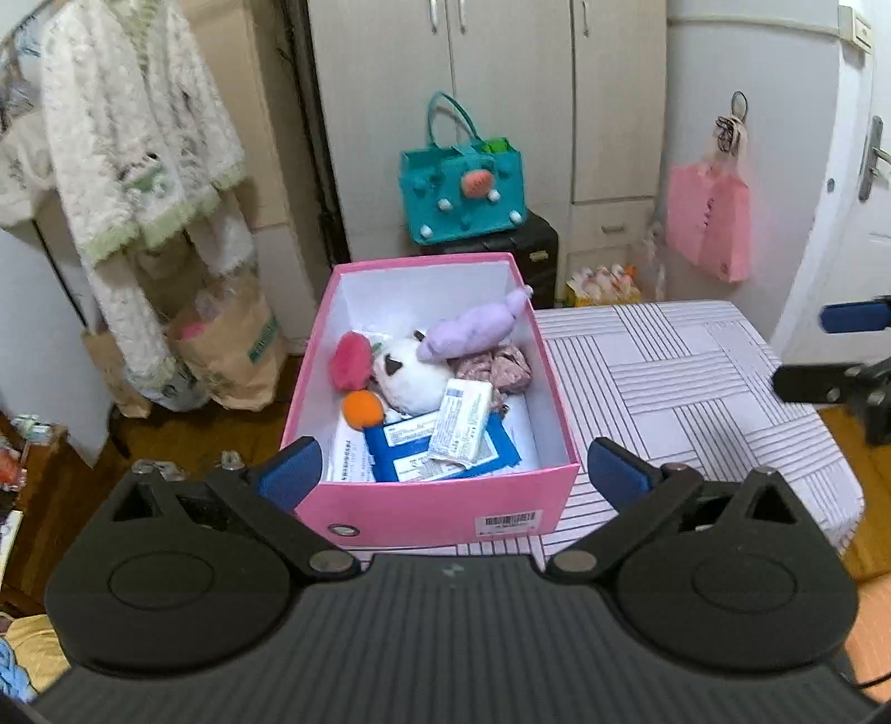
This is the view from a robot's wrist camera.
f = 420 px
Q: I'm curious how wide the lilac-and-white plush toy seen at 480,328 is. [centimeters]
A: ~4.2 cm.
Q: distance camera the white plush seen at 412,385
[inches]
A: ~15.6 in.
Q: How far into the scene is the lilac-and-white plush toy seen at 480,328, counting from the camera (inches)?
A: ~15.0 in.
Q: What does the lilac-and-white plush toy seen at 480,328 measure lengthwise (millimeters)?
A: ~109 mm.
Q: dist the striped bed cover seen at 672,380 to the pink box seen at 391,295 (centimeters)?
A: ~35.1 cm.
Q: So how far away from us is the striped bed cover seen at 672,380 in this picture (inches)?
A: ~17.4 in.
